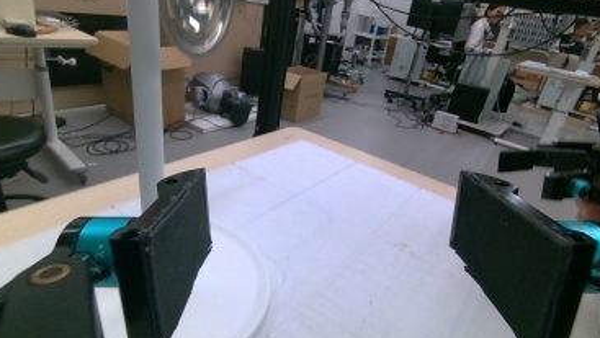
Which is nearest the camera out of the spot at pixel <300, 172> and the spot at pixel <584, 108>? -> the spot at pixel <300, 172>
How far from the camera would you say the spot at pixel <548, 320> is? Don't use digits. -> seven centimetres
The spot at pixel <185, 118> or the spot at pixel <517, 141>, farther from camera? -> the spot at pixel <517, 141>
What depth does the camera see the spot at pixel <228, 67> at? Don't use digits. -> three hundred ten centimetres
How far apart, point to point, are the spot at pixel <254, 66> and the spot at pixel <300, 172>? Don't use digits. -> two hundred sixty-eight centimetres
